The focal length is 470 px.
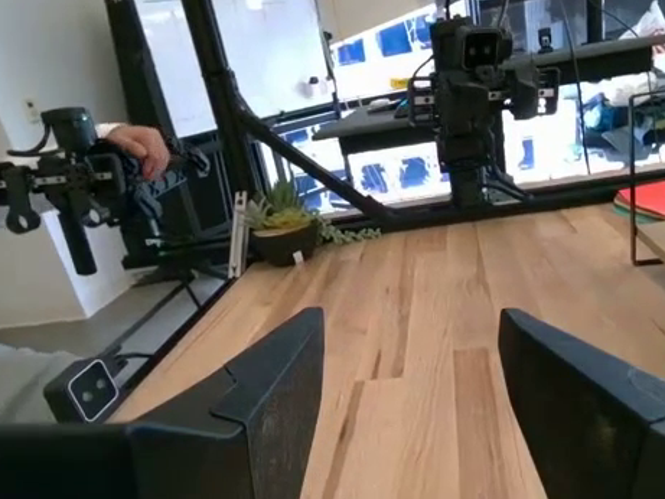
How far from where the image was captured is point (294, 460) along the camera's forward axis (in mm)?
82

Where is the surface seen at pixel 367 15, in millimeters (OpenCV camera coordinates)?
(262, -1745, 3460)

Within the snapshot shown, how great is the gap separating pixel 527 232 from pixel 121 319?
93.56 inches

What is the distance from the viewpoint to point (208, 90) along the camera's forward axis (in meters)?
0.754

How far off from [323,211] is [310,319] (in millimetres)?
734

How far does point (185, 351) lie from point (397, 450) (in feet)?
0.981

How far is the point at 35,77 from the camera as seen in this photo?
8.033 feet

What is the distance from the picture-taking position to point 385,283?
58.7 cm

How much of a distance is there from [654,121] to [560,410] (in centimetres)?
308.5

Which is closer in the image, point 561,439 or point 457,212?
point 561,439

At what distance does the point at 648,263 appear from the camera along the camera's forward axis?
48.2 cm

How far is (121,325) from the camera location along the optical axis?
2478 millimetres

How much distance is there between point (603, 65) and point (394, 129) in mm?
451

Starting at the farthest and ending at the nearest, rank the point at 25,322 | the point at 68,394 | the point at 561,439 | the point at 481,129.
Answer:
the point at 25,322, the point at 481,129, the point at 68,394, the point at 561,439

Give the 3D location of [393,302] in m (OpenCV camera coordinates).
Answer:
(0.070, 0.060, 0.535)

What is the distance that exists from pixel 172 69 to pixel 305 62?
1072mm

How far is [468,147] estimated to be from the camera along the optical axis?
2.243 ft

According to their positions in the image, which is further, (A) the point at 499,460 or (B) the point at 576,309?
(B) the point at 576,309

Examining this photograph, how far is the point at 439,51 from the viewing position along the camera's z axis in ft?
1.945

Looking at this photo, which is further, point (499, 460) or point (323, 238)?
point (323, 238)

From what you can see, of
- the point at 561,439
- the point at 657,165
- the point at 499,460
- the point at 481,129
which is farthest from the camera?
the point at 657,165

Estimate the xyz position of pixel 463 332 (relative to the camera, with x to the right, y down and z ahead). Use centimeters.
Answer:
(12.7, 8.0, 44.3)

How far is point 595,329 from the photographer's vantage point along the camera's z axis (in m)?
0.396
